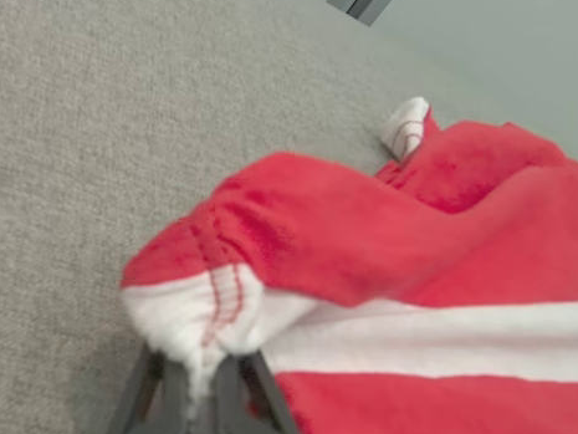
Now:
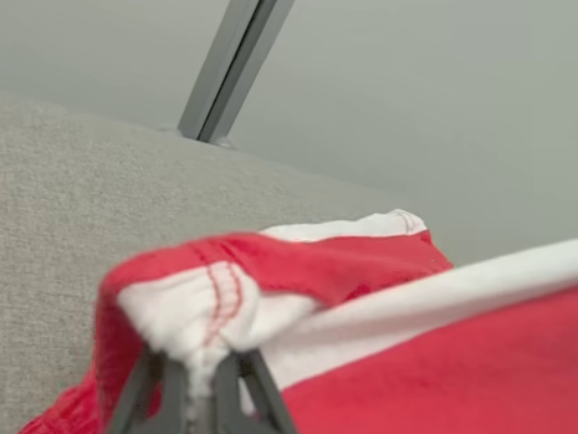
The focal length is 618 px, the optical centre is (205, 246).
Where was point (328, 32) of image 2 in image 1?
out of view
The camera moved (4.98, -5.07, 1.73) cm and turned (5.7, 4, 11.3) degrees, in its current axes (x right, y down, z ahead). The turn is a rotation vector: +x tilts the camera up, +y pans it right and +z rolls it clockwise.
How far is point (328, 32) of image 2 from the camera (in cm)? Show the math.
Match in image 1: out of view, so can't triangulate
Depth by eye: about 64.3 cm
